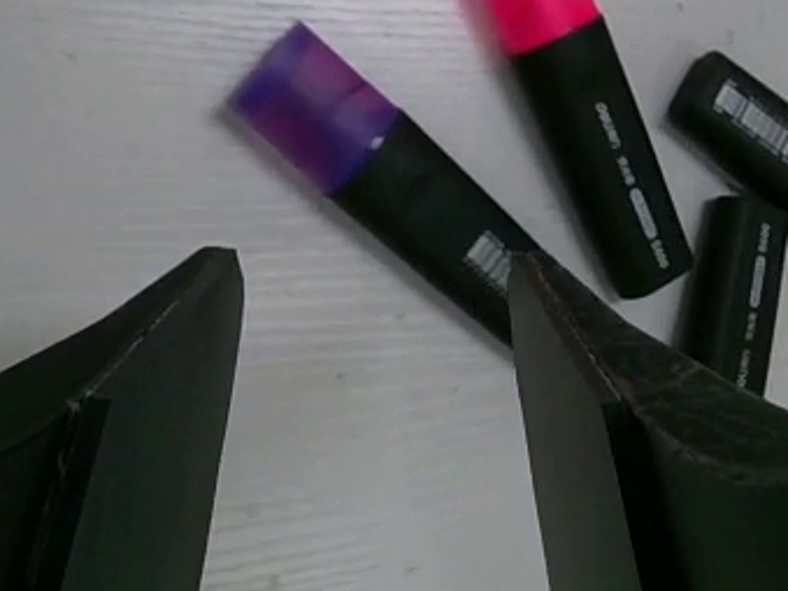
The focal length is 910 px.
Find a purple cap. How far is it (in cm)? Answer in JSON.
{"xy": [312, 108], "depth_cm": 20.6}
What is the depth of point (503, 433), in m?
0.24
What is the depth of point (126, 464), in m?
0.09
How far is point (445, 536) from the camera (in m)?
0.23
